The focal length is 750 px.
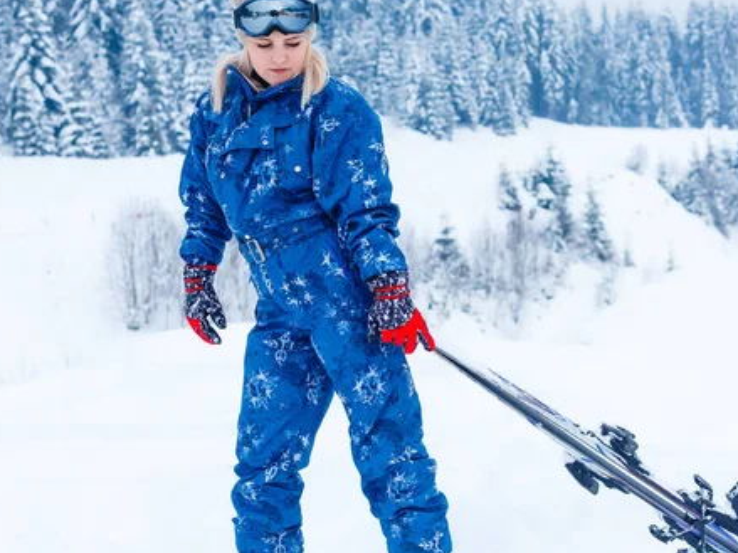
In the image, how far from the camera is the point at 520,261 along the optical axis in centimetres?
3414

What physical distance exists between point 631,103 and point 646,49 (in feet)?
17.1

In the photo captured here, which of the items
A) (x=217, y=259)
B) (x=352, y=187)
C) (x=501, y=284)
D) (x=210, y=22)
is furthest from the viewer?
(x=210, y=22)

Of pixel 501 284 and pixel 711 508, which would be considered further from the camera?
pixel 501 284

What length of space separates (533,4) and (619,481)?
70868 millimetres

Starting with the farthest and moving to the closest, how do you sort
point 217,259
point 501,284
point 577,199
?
1. point 577,199
2. point 501,284
3. point 217,259

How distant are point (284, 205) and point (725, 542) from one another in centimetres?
168

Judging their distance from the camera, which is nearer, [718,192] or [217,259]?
[217,259]

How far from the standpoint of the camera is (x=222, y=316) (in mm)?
2723

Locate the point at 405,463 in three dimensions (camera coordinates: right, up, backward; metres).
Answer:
(0.11, -0.57, -2.31)

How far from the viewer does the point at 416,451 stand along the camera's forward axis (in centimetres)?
234

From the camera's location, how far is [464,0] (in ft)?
225

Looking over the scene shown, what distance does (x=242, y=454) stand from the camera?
2489mm

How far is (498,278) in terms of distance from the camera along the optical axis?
3357cm

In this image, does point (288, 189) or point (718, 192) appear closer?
point (288, 189)

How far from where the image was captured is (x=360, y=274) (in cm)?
232

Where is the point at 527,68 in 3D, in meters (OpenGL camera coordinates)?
(13.50, 17.81, -64.02)

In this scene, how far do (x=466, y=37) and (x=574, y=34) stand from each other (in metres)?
18.3

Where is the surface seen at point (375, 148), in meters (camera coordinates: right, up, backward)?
(0.02, 0.40, -2.36)

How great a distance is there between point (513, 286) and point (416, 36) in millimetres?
33064

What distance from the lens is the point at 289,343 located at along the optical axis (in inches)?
97.3

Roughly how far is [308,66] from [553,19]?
71.2m

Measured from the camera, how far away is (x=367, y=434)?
2337 millimetres
